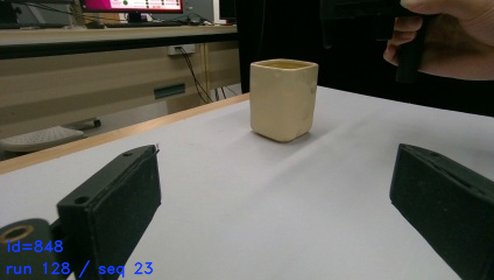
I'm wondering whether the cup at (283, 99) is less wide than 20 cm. Yes
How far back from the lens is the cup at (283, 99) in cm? Looks like 34.4 cm.
